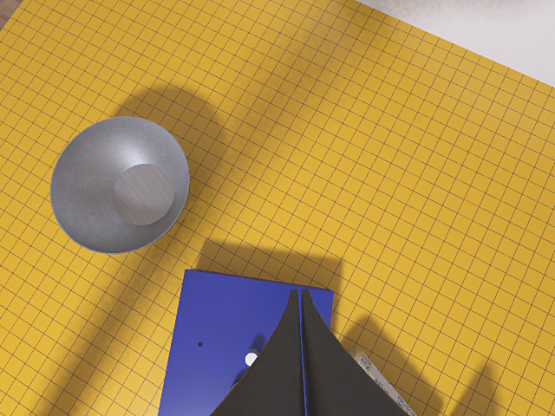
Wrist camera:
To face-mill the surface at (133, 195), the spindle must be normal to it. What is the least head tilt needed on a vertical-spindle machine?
0 degrees
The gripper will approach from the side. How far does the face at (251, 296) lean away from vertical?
90 degrees
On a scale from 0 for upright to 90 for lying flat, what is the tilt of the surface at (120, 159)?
41 degrees
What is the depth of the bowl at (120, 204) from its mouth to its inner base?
6.3 cm
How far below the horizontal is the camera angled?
80 degrees
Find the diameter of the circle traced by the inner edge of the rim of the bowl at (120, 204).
16.7 cm
